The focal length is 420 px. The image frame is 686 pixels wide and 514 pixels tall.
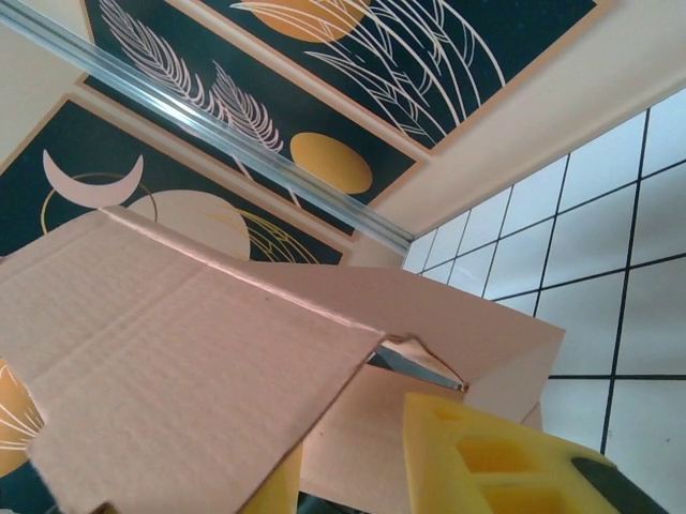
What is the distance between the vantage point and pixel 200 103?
2.720ft

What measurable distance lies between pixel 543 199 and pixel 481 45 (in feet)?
0.665

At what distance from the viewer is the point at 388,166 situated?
77.1cm

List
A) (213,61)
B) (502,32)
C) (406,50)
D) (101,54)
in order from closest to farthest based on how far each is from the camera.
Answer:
1. (502,32)
2. (406,50)
3. (213,61)
4. (101,54)

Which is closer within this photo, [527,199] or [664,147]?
[664,147]

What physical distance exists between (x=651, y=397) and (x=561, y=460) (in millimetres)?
306

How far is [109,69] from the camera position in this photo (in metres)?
0.816

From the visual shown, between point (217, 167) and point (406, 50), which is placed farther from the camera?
point (217, 167)

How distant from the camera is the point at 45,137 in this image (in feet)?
2.511

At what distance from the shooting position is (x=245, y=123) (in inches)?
32.69

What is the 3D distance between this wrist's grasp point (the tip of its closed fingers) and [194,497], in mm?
42

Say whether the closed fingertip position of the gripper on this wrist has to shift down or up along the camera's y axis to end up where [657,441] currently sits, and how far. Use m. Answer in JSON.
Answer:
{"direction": "down", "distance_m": 0.086}

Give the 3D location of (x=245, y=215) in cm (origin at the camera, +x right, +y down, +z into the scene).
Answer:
(-19.6, -9.3, 86.0)

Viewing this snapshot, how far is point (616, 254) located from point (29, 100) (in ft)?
3.147

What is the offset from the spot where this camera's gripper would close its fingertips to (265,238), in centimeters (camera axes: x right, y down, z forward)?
(-16.0, -8.2, 77.0)

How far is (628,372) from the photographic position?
12.61 inches

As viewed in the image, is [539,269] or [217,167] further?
[217,167]

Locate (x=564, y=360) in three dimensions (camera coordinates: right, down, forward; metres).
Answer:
(0.201, 0.090, 0.381)

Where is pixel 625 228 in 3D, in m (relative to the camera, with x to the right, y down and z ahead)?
(0.264, -0.031, 0.392)

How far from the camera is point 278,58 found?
644 millimetres

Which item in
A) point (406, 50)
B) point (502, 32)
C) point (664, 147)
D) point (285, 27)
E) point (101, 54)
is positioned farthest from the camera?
point (101, 54)

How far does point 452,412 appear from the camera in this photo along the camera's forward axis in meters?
0.080

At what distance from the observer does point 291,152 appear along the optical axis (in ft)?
2.804

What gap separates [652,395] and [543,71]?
37.4cm

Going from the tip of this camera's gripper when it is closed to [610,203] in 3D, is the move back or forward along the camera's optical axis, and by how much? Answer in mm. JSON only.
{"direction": "forward", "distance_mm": 331}

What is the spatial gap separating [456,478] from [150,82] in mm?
951

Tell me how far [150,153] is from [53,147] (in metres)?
0.164
